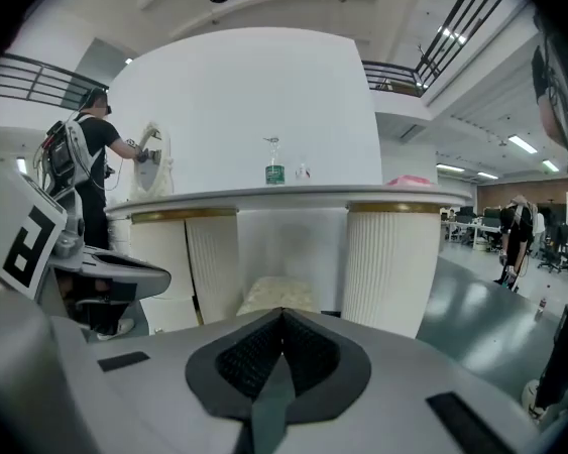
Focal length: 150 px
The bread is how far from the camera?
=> I can't see the bread here.
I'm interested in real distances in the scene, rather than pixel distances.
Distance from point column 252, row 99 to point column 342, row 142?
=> About 53.2 cm.
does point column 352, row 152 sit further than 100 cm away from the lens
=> no
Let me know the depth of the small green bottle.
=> Roughly 66.6 cm from the viewpoint.
